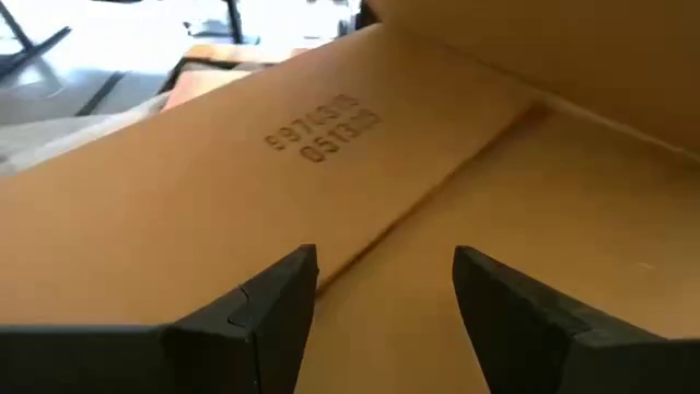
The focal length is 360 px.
How far does the surface at (x=217, y=80) lie from the point of view of this shot?
1: 99.8 inches
2: 197.9 inches
3: 25.4 inches
4: 50.4 inches
3
Check which of the surface at (x=294, y=233) and the surface at (x=43, y=109) is farther from the camera.
1: the surface at (x=294, y=233)
2: the surface at (x=43, y=109)
2
Between the surface at (x=125, y=296) and the surface at (x=142, y=41), which is at greater depth?
1: the surface at (x=142, y=41)
2: the surface at (x=125, y=296)
1
